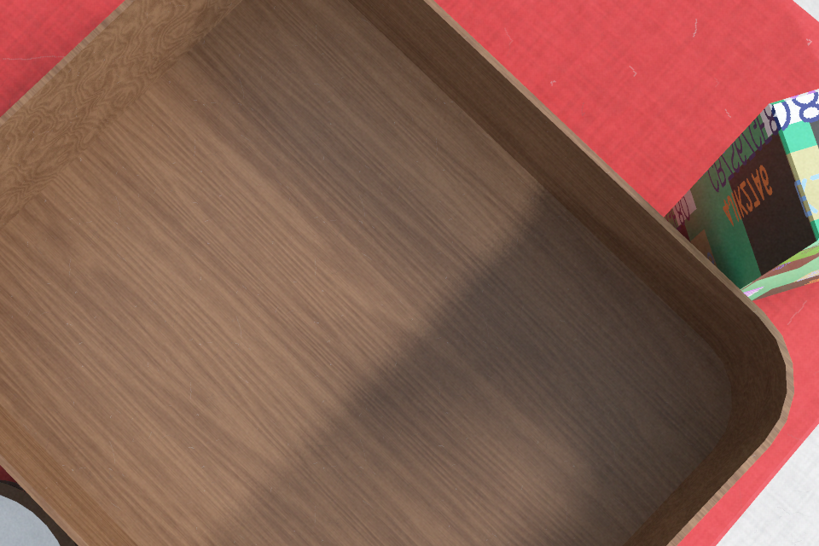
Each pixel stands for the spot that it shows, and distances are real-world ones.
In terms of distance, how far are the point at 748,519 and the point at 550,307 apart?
67.7cm

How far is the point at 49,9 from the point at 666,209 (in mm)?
254

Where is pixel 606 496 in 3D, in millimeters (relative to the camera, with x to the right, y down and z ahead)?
(73, 83, 545)

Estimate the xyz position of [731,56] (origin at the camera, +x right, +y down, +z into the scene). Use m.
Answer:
(0.127, -0.085, 0.576)

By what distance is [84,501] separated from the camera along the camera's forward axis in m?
0.525

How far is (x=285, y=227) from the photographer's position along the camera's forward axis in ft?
1.838

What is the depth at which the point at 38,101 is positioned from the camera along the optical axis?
49.4 cm

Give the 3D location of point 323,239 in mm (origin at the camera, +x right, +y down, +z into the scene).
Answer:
(-33, -13, 560)

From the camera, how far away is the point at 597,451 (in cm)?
54.8

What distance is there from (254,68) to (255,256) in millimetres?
74

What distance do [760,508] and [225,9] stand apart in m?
0.758

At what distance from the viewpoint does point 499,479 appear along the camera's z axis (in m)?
0.546

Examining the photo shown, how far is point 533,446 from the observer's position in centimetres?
54.8

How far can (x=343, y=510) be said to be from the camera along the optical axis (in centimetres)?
54.4

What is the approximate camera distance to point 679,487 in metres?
0.542

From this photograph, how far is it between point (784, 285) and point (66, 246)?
10.56 inches

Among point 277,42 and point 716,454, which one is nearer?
point 716,454

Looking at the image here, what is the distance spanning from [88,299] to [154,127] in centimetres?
7.1

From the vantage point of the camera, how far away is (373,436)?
0.548 meters
